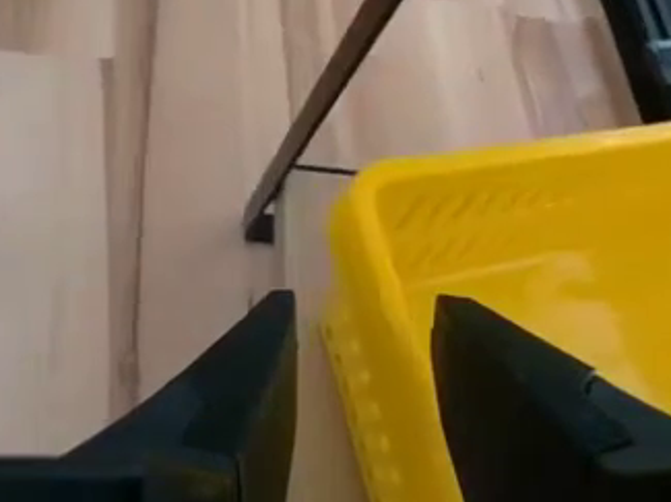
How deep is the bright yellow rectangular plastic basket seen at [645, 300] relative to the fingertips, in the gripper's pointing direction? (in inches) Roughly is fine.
4 inches
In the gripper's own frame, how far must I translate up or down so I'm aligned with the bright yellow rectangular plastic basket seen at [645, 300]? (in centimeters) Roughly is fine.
Down 5 centimeters
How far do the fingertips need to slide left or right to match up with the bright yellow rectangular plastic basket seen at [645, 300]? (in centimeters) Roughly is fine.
Right 10 centimeters
